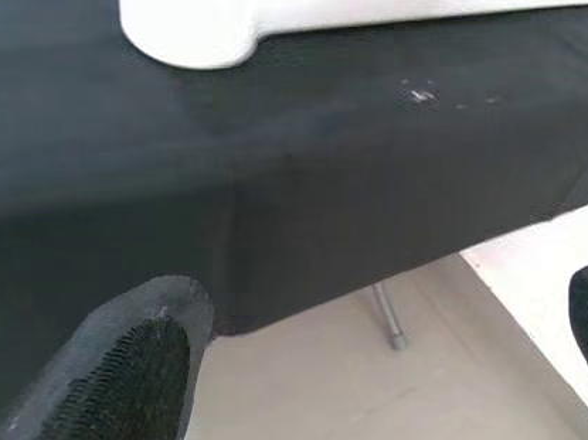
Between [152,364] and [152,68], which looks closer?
[152,364]

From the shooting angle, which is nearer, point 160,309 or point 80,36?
point 160,309

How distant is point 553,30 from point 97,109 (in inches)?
12.15

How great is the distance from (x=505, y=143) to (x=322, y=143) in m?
0.13

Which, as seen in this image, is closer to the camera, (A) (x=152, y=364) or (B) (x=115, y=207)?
(A) (x=152, y=364)

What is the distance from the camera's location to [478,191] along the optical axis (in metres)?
0.35

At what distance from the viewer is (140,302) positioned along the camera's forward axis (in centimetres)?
8.5

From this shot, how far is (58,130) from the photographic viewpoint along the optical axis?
0.738ft

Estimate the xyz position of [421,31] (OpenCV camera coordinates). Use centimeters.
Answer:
(7.5, -11.1, 33.5)

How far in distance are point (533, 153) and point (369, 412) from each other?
0.71 metres

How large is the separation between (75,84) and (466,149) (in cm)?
19.7

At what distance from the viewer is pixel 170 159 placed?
0.23 metres

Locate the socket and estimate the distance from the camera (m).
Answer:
(187, 20), 0.246 m

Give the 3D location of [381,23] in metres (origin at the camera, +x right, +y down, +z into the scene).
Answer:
(0.051, -0.113, 0.330)

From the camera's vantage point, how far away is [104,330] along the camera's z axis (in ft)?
0.26

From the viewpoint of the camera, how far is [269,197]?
0.861ft

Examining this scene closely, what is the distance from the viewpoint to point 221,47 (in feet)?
0.85

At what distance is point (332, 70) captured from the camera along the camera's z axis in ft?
0.95
